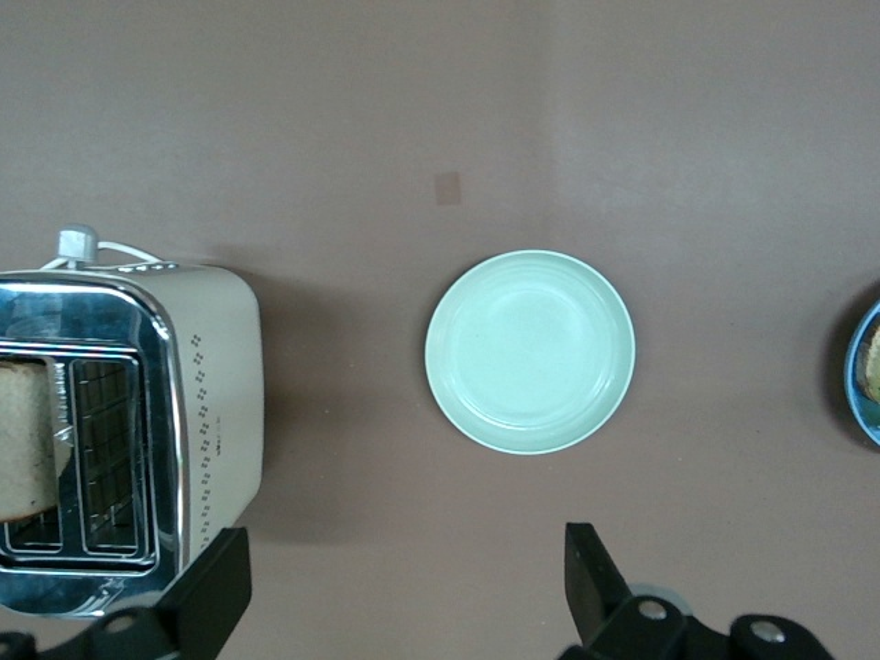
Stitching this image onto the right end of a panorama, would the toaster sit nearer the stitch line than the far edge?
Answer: yes
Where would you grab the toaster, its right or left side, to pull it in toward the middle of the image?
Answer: right
